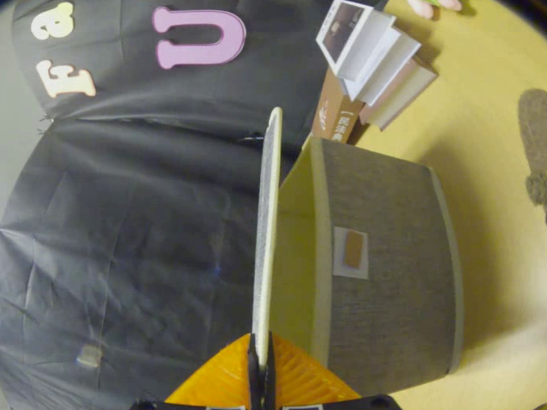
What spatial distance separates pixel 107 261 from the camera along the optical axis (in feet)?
2.374

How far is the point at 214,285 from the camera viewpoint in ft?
2.520

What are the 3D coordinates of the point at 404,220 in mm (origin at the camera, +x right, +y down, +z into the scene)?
(118, 13, 211)

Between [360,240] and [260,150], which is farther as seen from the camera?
[260,150]

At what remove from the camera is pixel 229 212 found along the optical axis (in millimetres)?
895

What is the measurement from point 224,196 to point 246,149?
244 mm

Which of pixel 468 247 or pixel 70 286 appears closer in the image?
pixel 468 247

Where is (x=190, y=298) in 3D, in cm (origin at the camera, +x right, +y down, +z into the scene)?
(-26.4, 33.5, 73.3)

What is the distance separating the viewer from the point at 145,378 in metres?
0.555

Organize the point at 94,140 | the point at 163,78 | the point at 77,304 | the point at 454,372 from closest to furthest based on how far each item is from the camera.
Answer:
the point at 454,372 < the point at 77,304 < the point at 163,78 < the point at 94,140

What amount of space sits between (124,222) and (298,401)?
2.991ft

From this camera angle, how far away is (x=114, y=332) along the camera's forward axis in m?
0.612

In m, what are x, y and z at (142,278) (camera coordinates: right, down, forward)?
(-0.427, 0.266, 0.727)

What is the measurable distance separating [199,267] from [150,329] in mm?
294

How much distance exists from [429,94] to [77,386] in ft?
4.179

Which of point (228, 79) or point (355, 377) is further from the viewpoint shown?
point (228, 79)

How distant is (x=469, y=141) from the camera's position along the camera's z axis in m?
0.225

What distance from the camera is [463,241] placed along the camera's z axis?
8.71 inches

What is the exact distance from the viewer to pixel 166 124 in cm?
97.8

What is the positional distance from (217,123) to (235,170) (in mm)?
245

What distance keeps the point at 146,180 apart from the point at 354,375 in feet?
3.168

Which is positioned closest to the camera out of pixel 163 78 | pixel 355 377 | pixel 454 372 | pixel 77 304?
pixel 355 377

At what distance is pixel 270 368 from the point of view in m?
0.088
